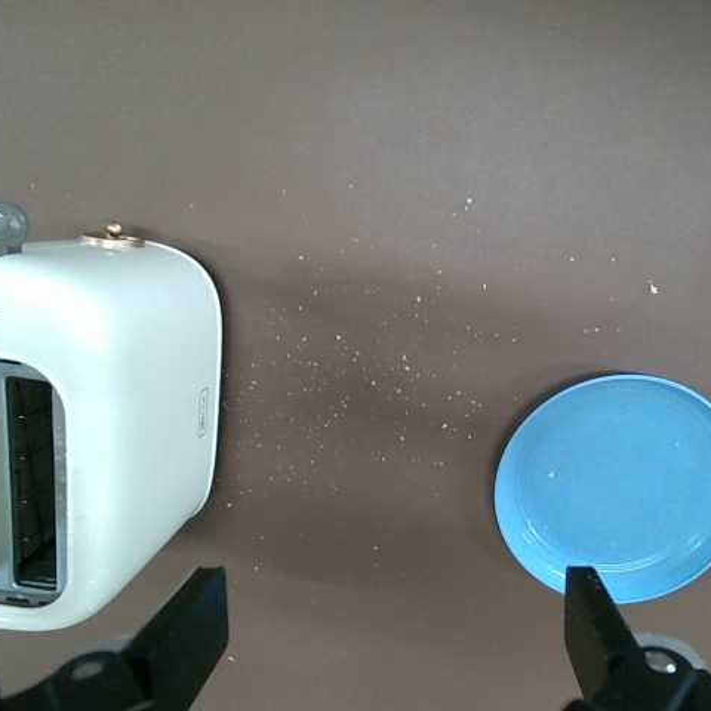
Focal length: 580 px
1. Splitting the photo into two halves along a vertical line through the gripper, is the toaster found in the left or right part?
Left.
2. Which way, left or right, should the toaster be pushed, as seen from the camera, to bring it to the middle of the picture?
Right.
